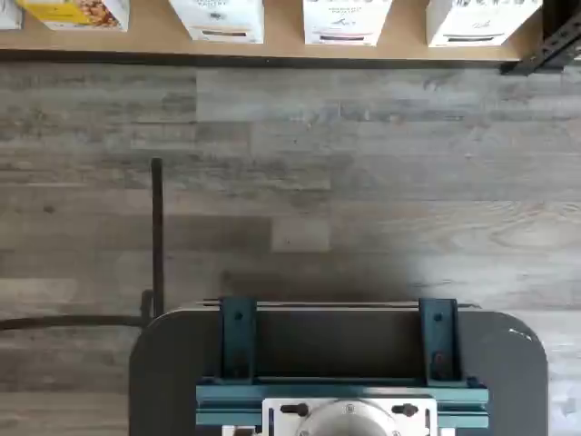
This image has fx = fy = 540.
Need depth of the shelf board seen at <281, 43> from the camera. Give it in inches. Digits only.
36.4
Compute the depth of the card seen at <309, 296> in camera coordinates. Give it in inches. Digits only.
can't see any card
